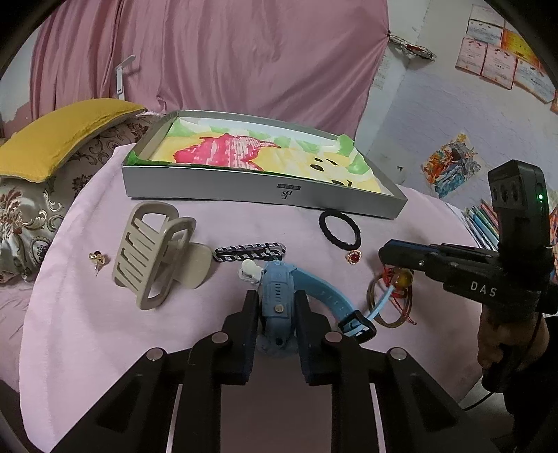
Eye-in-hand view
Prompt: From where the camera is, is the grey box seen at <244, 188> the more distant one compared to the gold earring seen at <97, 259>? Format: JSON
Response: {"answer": true}

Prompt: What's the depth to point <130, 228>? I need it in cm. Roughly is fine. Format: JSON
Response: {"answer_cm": 10}

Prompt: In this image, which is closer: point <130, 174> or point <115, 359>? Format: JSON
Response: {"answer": "point <115, 359>"}

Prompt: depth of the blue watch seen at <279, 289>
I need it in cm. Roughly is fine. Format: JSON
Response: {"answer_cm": 11}

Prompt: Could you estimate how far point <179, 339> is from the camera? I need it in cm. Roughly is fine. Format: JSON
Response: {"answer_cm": 11}

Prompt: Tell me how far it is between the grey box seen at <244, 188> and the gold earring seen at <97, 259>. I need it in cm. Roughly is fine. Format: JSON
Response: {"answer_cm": 15}

